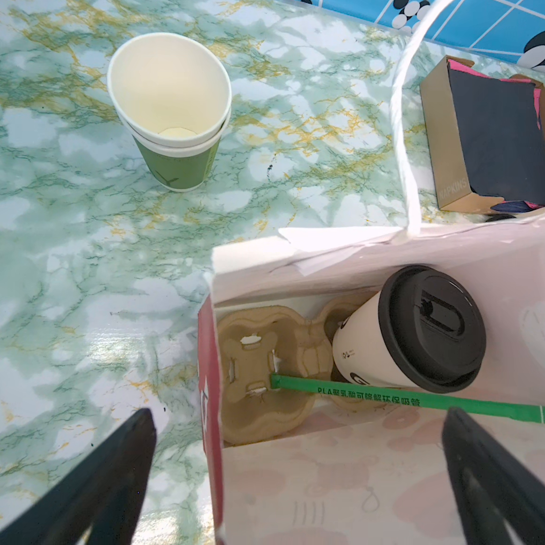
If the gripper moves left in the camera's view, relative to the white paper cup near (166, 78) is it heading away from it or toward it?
toward it
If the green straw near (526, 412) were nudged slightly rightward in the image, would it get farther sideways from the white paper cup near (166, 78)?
yes
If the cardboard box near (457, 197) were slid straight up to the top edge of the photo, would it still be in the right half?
yes
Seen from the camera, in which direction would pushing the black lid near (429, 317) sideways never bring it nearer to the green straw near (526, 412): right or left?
left
